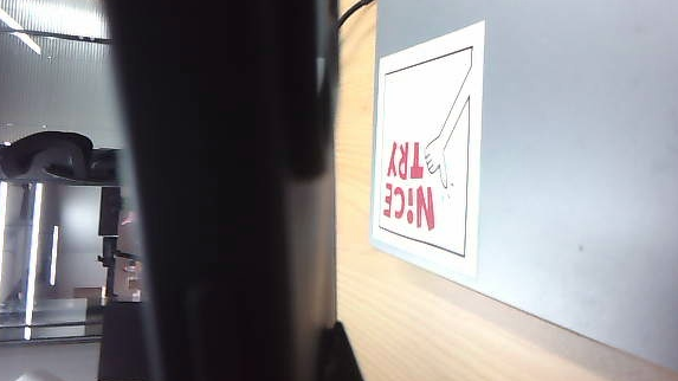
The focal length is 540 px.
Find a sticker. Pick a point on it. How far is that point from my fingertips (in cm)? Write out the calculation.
Where the fingertips would meet: pixel (306, 347), depth ≈ 9.6 cm
Sticker: pixel (425, 217), depth ≈ 22.2 cm
Ahead = object depth − fingertip depth = 22.2 − 9.6 = 12.6 cm
Right of the fingertips ≈ 3.7 cm
Down from the fingertips ≈ -0.4 cm
Total distance = √(ahead² + right² + down²) = √(12.6² + 3.7² + (-0.4)²) = 13.1 cm
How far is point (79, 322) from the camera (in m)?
4.628
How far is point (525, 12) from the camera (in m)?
0.169
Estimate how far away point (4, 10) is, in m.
4.301
